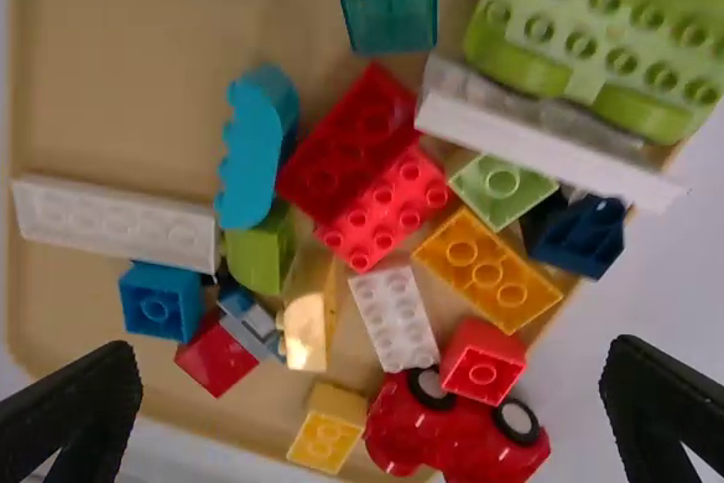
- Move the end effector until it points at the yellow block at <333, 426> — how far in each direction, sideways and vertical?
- left by 0.8 inches; down by 6.4 inches
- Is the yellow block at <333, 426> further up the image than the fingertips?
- no
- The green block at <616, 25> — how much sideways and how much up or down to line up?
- right by 3.3 inches; up by 2.0 inches
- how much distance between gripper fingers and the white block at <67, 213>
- 8.0 inches
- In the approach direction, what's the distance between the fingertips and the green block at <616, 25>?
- 4.0 inches
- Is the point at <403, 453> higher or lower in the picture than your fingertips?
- lower
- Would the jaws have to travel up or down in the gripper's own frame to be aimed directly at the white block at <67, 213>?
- down
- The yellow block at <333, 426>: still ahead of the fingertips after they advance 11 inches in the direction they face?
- no
